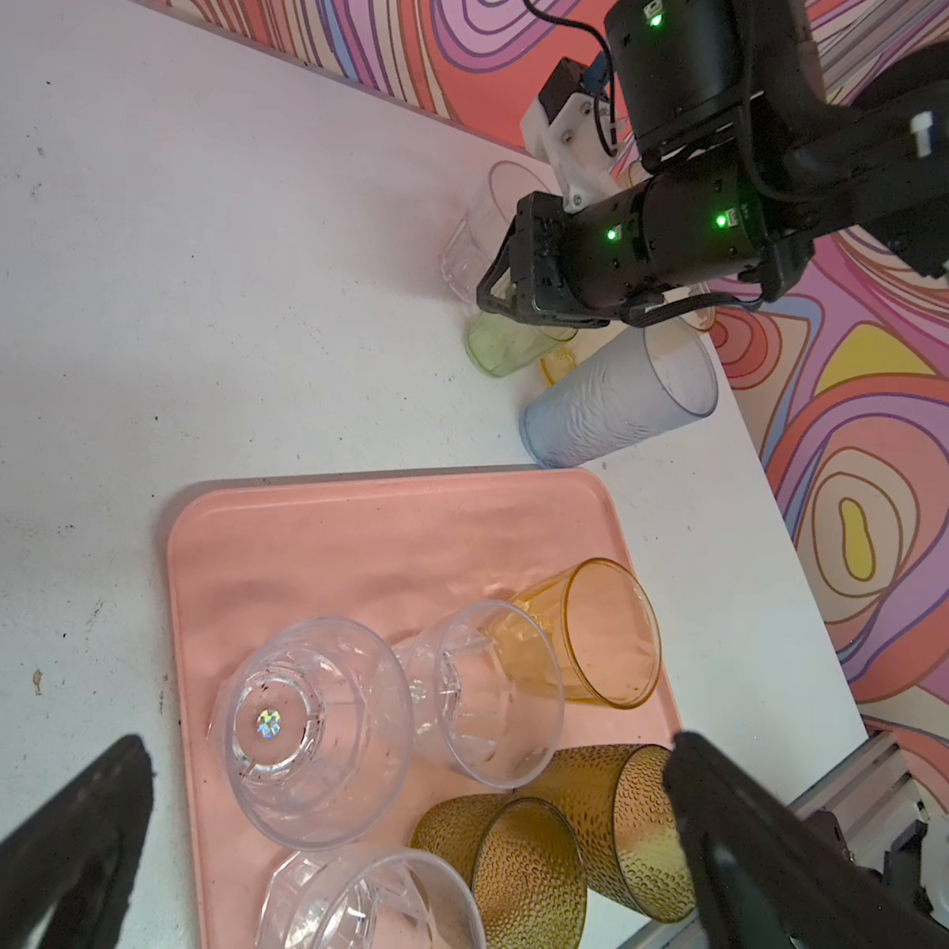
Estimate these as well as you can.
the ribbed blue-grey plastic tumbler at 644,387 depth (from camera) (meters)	0.368
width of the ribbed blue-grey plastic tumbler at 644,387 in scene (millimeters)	70
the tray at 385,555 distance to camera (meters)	0.363
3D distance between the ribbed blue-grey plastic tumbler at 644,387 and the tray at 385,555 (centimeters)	20.9
